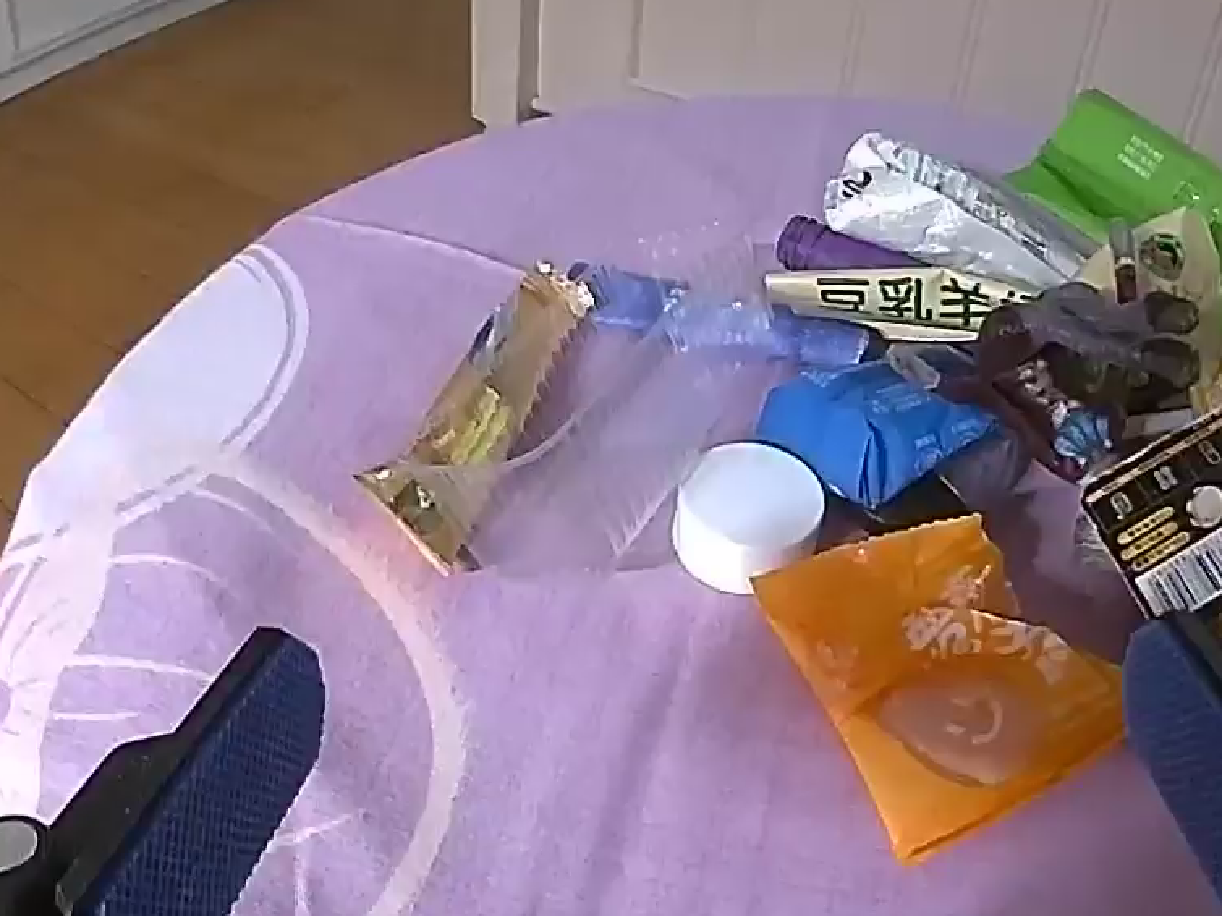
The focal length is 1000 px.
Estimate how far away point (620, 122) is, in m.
0.393
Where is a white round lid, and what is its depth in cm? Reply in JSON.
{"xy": [748, 513], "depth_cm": 21.7}
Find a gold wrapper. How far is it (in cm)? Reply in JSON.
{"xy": [481, 432], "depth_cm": 23.9}
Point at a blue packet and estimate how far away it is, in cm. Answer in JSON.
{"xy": [869, 432], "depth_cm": 22.6}
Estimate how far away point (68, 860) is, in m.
0.061
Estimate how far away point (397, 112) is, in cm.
161.6
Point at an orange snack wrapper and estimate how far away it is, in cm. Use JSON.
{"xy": [934, 699], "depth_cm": 18.9}
